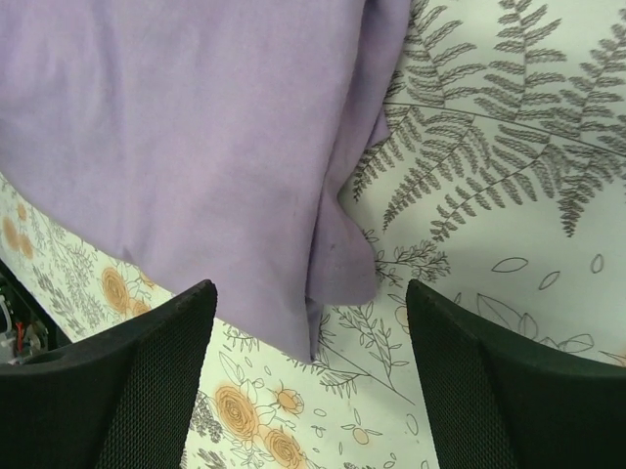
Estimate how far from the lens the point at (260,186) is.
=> around 166 mm
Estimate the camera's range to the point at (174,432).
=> around 106 mm
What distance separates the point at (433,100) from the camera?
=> around 142 mm
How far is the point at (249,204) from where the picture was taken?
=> around 173 mm
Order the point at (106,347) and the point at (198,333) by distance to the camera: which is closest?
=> the point at (106,347)
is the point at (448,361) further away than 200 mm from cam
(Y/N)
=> N
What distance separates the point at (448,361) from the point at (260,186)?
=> around 103 mm
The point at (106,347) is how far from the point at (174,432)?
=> around 39 mm
